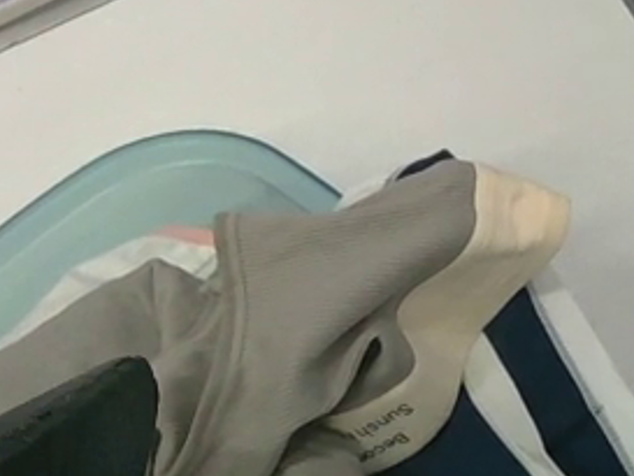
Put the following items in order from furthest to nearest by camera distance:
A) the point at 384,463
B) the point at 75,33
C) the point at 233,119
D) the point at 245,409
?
the point at 75,33 → the point at 233,119 → the point at 384,463 → the point at 245,409

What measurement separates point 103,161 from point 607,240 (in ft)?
0.76

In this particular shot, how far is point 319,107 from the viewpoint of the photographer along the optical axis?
0.51 m

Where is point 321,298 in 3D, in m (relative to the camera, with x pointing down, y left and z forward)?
(0.019, -0.002, 0.286)

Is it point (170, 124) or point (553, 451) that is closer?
point (553, 451)

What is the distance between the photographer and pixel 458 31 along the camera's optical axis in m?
0.50

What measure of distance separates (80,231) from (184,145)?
0.193ft

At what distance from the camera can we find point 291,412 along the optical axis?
28.0cm

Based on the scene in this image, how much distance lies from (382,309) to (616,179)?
19.4 cm

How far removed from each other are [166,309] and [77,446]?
213mm

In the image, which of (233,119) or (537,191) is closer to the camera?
(537,191)

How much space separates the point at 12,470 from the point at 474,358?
227mm

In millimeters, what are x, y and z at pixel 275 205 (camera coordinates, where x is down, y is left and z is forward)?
(-14, 17, 393)

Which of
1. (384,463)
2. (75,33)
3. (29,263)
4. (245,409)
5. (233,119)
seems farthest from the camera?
(75,33)

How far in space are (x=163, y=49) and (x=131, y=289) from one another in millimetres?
251

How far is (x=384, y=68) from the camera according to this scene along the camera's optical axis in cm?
50.5

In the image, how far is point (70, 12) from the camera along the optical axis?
605 mm

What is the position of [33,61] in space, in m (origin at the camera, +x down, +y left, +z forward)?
(-0.108, 0.171, 0.590)

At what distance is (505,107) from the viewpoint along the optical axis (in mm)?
468

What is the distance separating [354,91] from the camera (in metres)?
0.50

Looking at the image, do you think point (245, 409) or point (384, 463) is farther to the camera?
point (384, 463)

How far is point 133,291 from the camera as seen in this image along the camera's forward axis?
34.7 cm

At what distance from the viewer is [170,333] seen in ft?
1.08
